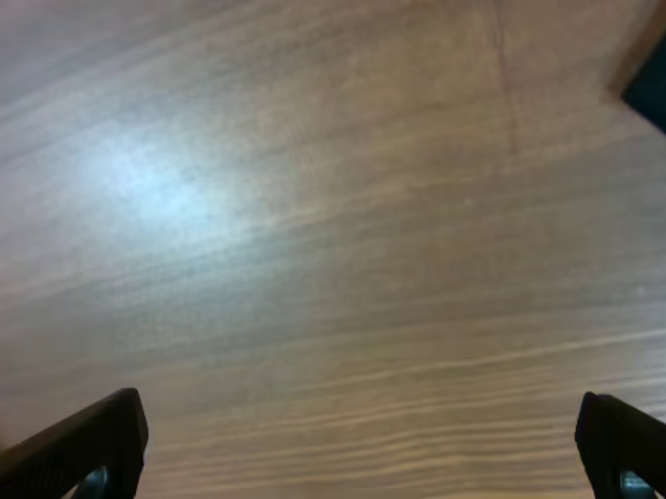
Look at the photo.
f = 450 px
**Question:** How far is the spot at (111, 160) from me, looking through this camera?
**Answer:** About 13.9 in from the camera.

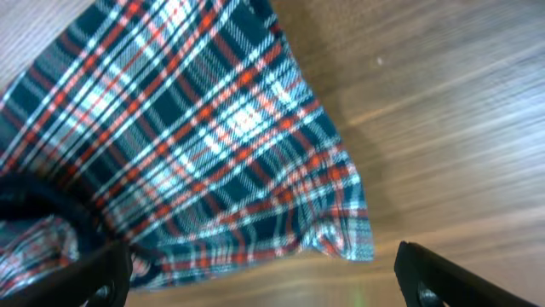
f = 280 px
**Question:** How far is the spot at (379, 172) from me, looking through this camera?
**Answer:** About 7.5 in from the camera.

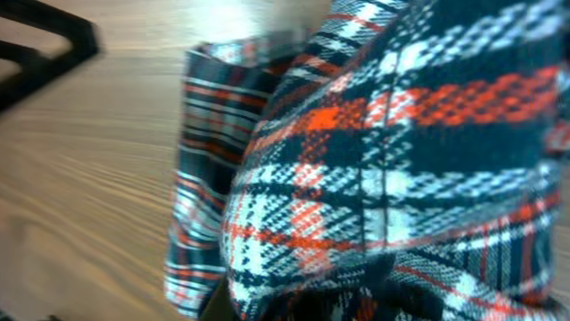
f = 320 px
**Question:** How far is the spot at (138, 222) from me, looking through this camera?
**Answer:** About 13.0 in from the camera.

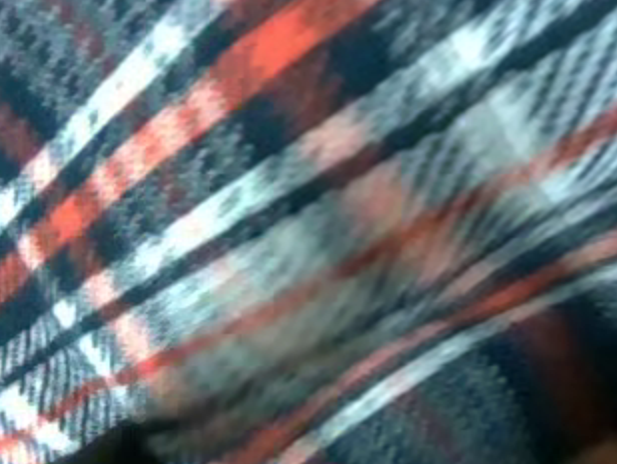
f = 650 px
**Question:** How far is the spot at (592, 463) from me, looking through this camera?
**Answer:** About 3.1 in from the camera.

